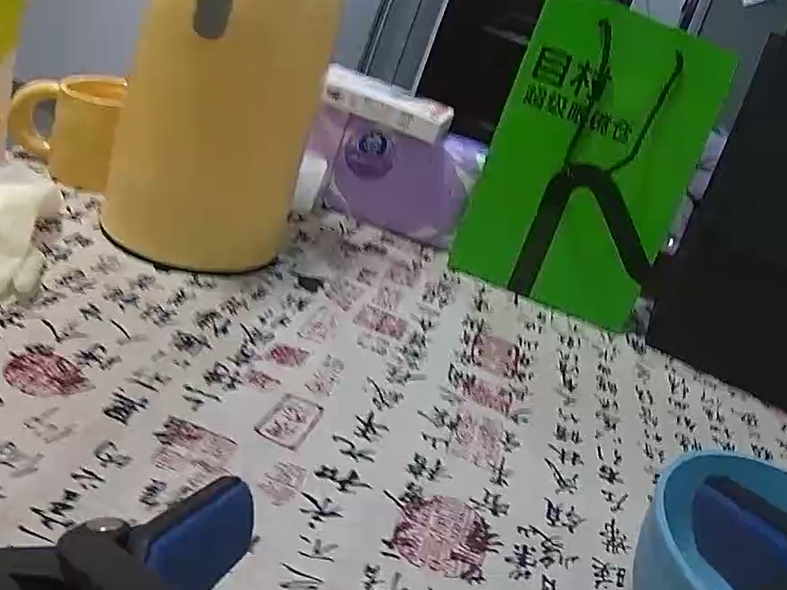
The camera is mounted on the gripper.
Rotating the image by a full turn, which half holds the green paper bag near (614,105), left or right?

Right

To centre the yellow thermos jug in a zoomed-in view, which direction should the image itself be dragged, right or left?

Right

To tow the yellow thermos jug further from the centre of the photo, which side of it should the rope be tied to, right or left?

Left

